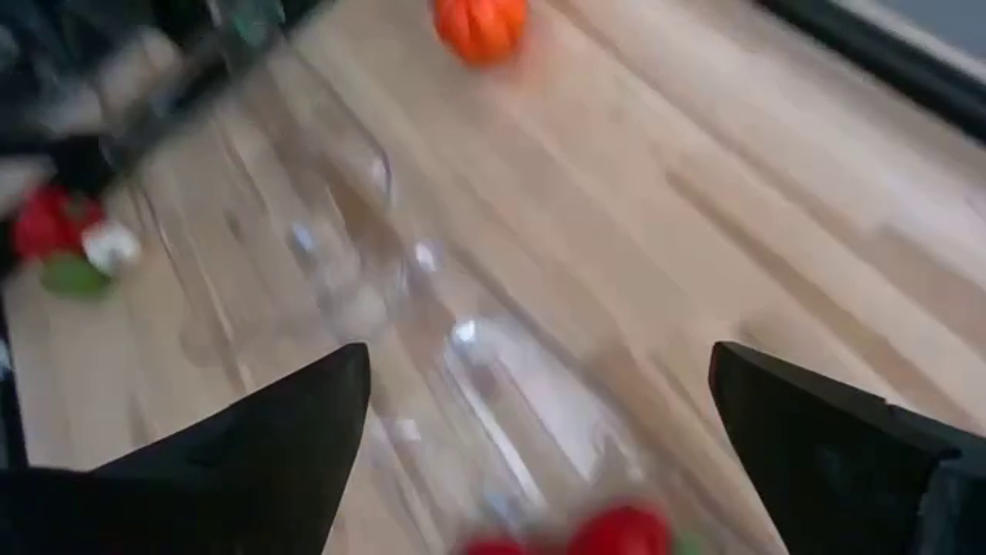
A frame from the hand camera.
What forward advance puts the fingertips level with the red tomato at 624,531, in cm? about 10.1 centimetres
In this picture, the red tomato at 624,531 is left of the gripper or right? right
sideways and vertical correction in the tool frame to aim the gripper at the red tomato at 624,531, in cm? right: 5.3 centimetres; down: 15.8 centimetres
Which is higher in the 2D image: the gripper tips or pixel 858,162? pixel 858,162
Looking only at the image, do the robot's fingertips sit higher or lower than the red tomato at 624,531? higher
